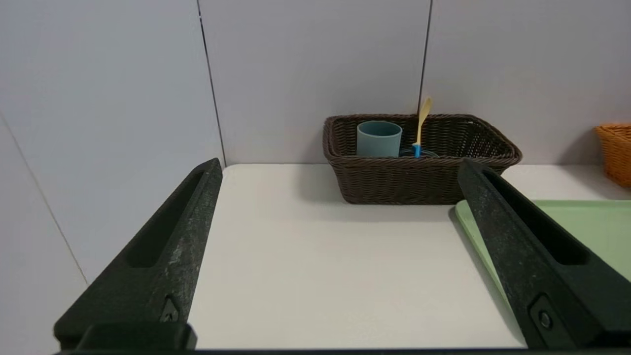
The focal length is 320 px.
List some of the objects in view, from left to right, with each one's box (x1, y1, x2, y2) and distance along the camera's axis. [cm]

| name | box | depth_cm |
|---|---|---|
| dark brown wicker basket | [323, 114, 522, 205] | 48.6 |
| blue-gray cup | [356, 121, 402, 157] | 48.3 |
| green tray | [456, 200, 631, 304] | 45.1 |
| orange wicker basket | [595, 124, 631, 188] | 55.2 |

